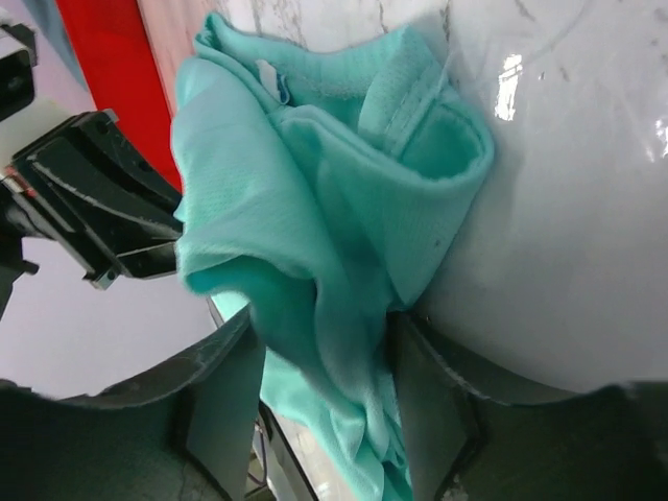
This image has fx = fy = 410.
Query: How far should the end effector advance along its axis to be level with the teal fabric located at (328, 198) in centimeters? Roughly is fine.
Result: 1
